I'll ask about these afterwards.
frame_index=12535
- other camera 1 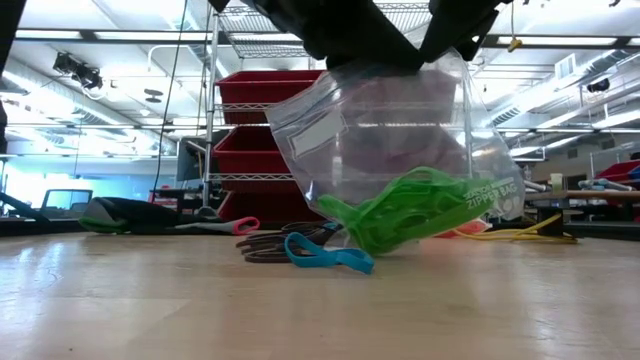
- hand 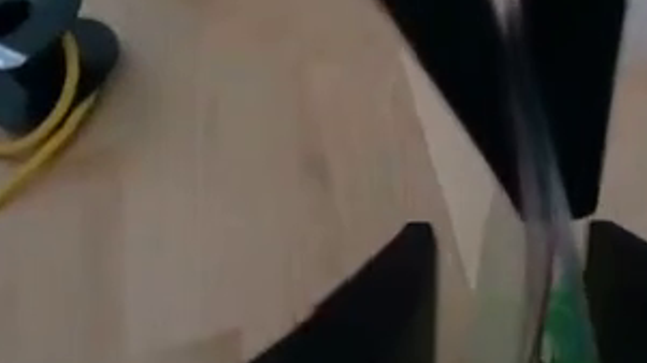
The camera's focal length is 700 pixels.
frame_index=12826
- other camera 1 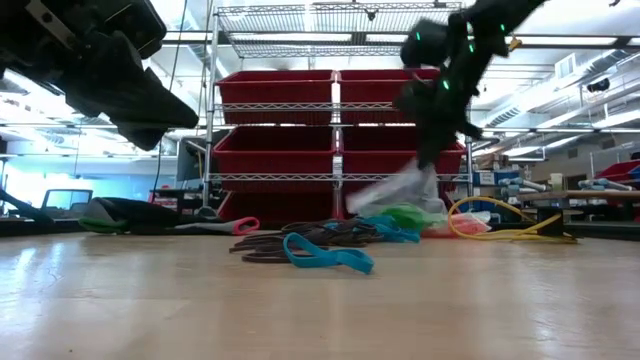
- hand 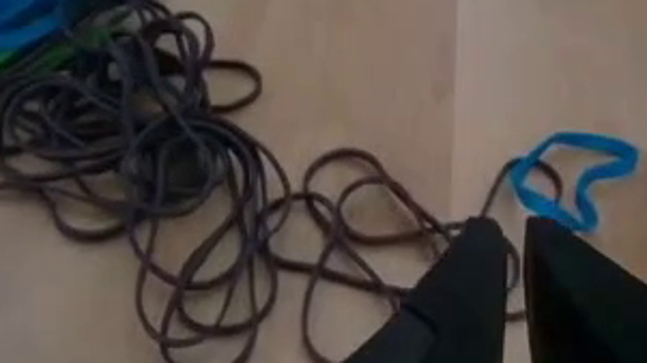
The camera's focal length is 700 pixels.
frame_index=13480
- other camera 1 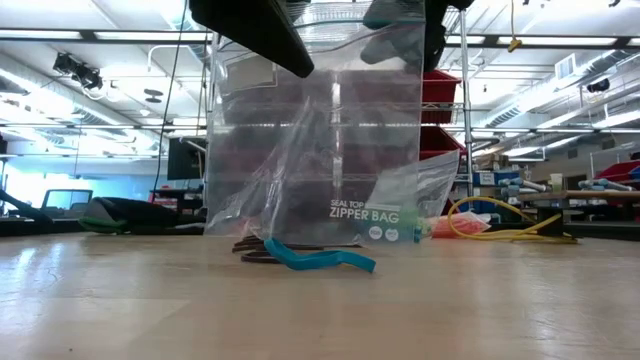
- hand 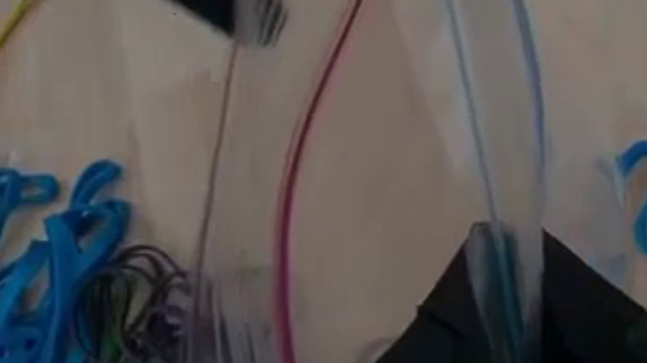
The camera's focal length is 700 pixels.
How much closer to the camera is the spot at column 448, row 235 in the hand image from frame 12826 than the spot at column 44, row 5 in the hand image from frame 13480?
13.9 cm.
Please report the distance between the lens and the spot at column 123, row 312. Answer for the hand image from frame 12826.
22.1 cm.
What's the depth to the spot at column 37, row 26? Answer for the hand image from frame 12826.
28.5 cm.
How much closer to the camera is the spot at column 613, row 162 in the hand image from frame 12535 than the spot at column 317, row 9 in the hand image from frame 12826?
5.5 cm.
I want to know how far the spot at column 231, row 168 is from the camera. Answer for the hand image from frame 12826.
24.9 cm.
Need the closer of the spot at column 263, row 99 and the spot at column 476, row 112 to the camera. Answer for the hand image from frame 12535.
The spot at column 476, row 112.
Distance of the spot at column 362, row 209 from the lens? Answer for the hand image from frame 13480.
26.7 cm.
